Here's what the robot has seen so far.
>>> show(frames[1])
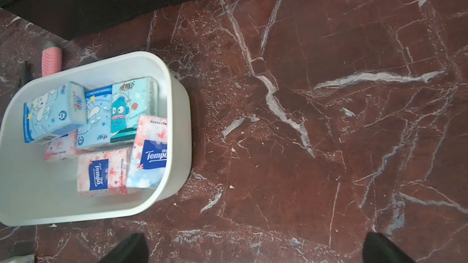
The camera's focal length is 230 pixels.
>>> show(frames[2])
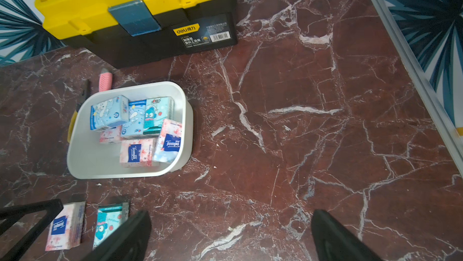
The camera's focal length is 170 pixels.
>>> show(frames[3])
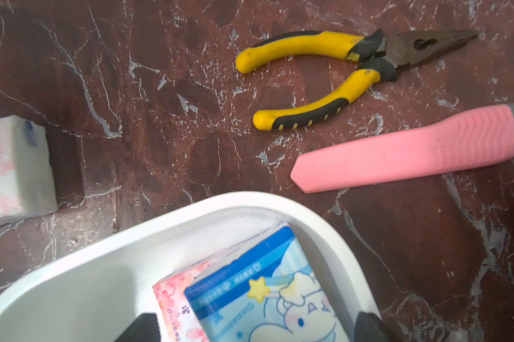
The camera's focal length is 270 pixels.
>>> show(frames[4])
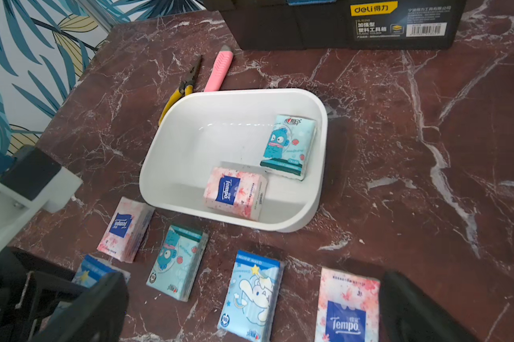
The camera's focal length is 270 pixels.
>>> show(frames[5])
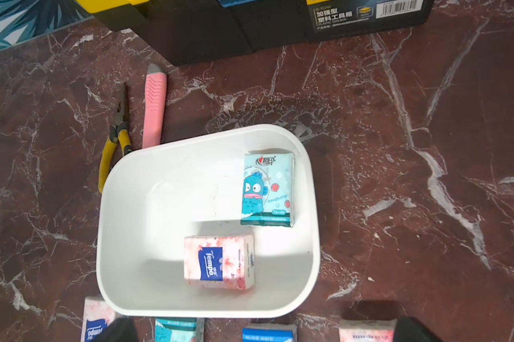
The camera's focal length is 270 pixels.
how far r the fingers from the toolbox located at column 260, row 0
27.7 centimetres
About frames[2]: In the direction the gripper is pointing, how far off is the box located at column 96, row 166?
22.3 centimetres
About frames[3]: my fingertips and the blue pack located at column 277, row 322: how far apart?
1.7 centimetres
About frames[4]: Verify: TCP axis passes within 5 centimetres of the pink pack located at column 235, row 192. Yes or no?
no
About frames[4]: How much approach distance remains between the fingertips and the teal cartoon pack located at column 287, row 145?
23.5 centimetres
